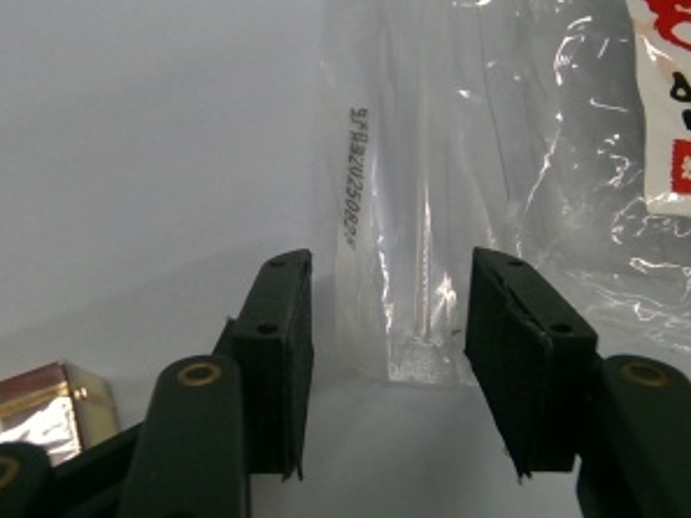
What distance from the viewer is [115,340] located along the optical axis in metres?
0.109

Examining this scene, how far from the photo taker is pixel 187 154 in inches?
5.01

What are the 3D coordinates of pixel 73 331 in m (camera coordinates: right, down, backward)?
(-0.059, 0.016, -0.109)

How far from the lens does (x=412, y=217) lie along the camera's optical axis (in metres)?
0.128

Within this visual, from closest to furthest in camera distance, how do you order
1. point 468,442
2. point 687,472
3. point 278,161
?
point 687,472 → point 468,442 → point 278,161

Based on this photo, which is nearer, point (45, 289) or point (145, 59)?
point (45, 289)

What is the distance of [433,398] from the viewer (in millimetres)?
112

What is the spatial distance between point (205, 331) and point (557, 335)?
74mm

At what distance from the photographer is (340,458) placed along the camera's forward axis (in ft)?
0.345

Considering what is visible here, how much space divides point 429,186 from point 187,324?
0.069 m

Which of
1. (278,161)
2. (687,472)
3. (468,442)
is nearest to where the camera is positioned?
(687,472)

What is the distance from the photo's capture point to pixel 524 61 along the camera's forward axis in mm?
151

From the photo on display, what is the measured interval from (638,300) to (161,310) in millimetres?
115

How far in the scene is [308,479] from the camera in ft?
0.338

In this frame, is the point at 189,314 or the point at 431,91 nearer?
the point at 189,314

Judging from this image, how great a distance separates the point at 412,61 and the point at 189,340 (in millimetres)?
99

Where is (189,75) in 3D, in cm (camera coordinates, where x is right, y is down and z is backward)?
(-4.2, -5.0, -13.6)

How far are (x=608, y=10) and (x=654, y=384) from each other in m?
0.146

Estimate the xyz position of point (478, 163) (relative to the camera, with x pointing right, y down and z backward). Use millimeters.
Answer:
(36, -26, -136)

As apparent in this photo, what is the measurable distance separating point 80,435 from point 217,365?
0.106 feet

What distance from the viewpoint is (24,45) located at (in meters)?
0.134

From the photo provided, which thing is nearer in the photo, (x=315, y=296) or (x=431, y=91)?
(x=315, y=296)

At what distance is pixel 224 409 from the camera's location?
58 mm
